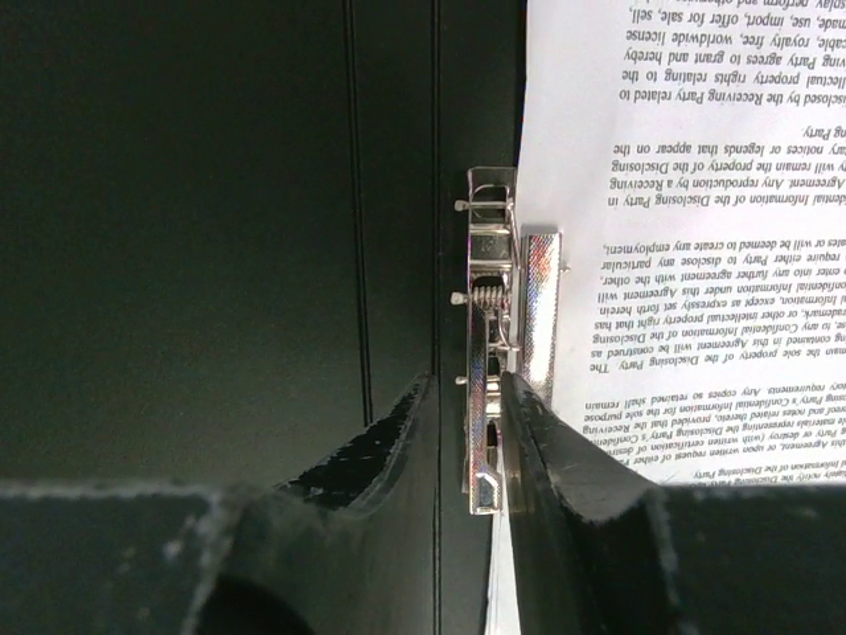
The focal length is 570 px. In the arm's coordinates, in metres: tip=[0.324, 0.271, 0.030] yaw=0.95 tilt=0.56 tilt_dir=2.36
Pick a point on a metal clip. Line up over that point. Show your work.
Metal clip: pixel (492, 331)
Spot straight below the gripper: (465, 366)
Offset right in the picture ≈ 0.007 m
Offset up in the picture ≈ 0.010 m
Picture right, in the arm's axes = (cos(yaw), sin(yaw)) = (cos(0.95), sin(0.95)) = (0.582, 0.813)
Picture up, in the arm's axes = (-sin(yaw), cos(yaw)) = (-0.813, 0.582)
Move = offset right × picture right + offset up × picture up = 0.007 × (0.582, 0.813) + 0.010 × (-0.813, 0.582) = (-0.004, 0.012) m
Target = tip + move = (0.324, 0.271) + (-0.004, 0.012) = (0.320, 0.283) m
Distance to move = √((-0.004)² + 0.012²) = 0.013 m
Lined up before moving (within 0.02 m)? 0.013 < 0.02, so yes
